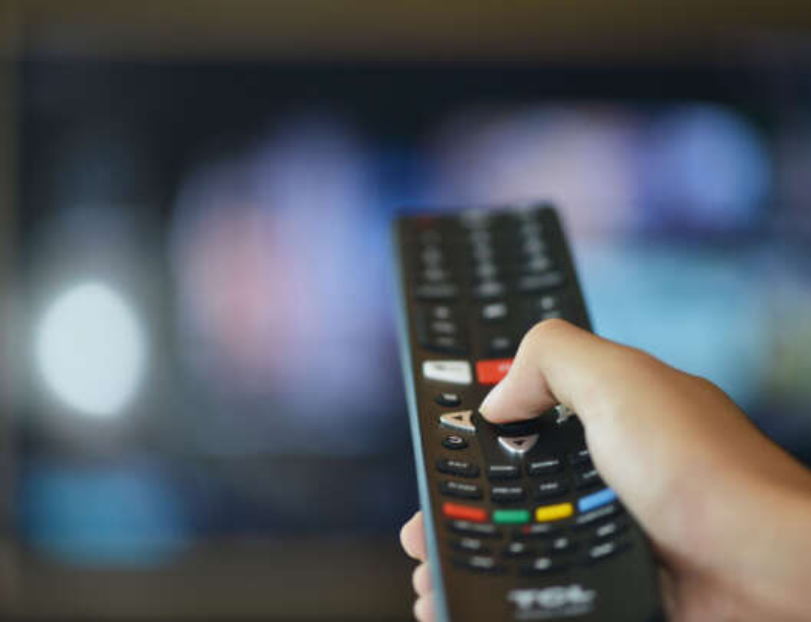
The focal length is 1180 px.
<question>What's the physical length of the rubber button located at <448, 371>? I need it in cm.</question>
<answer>1.2 cm.</answer>
